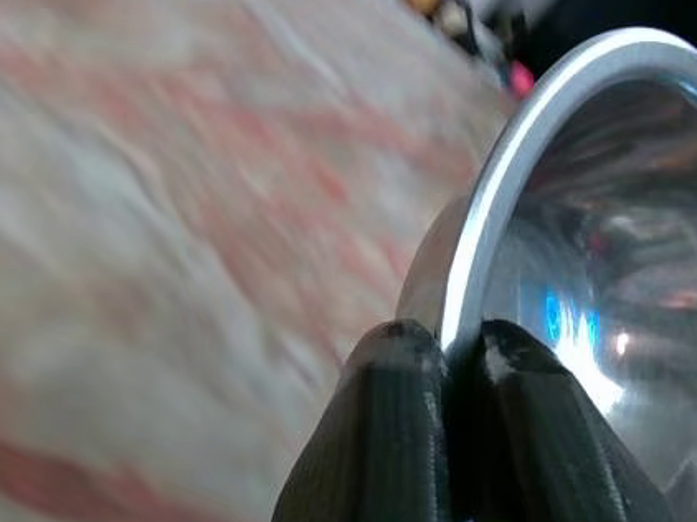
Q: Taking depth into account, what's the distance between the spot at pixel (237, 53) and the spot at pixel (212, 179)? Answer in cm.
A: roughly 14.4 cm
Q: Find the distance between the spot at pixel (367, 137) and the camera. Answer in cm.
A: roughly 44.3 cm
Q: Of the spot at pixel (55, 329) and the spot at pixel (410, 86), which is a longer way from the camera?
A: the spot at pixel (410, 86)
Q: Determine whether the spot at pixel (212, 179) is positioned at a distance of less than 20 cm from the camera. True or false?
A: false
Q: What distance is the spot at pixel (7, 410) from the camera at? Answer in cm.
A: roughly 17.0 cm
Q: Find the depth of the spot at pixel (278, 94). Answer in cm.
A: roughly 40.6 cm
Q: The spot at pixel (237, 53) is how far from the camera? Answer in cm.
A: roughly 41.2 cm
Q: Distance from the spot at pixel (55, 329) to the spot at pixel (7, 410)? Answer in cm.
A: roughly 3.1 cm
